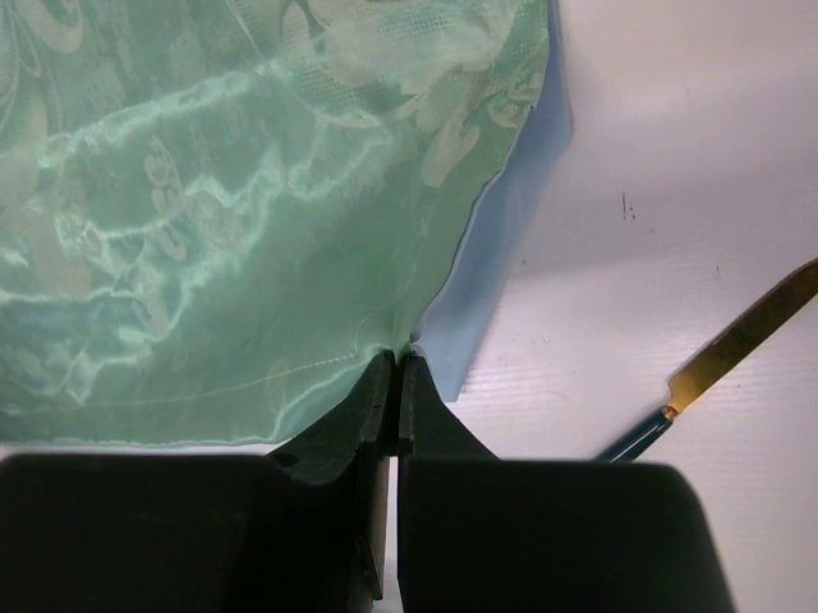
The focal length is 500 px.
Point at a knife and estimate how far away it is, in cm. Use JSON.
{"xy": [757, 325], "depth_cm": 24.5}
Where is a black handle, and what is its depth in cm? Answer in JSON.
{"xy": [643, 434], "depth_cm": 27.8}
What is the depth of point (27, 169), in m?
0.345
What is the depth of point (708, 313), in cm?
25.1
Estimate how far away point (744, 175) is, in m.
0.227
